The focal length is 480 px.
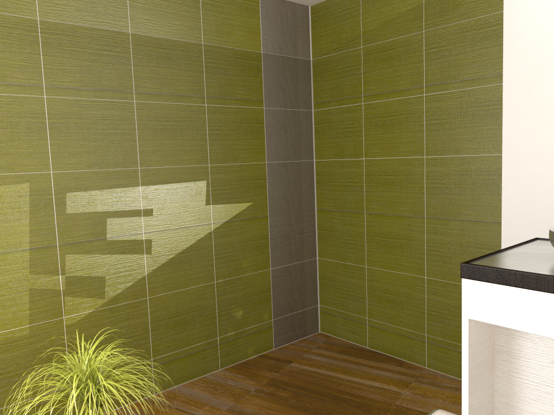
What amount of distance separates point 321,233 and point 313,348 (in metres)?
0.94

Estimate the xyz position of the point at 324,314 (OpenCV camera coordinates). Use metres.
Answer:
(0.41, 0.92, 4.14)

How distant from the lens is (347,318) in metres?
3.94

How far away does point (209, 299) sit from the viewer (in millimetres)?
3419

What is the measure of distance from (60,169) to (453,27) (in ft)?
8.28

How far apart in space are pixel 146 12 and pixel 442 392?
10.00 ft

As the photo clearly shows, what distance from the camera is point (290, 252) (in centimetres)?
391

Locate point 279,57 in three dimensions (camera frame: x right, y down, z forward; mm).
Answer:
(19, -1168, 3732)

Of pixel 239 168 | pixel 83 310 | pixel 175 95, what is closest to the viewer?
pixel 83 310

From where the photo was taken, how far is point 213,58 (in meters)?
3.34

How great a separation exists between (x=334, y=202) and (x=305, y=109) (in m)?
0.80

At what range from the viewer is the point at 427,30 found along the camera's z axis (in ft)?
10.4

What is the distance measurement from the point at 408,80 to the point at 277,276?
1772mm

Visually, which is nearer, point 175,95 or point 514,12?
point 514,12

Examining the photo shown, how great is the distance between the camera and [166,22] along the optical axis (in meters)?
3.09

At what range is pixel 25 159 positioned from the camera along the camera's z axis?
8.51 ft

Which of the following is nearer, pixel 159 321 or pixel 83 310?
pixel 83 310

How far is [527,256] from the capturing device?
1.77 metres

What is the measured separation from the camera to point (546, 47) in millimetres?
2636

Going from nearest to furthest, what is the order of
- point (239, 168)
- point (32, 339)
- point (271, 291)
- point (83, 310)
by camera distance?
point (32, 339) → point (83, 310) → point (239, 168) → point (271, 291)

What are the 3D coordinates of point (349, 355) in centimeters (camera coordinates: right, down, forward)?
(56, 114, 367)

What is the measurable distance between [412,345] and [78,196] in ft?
8.16
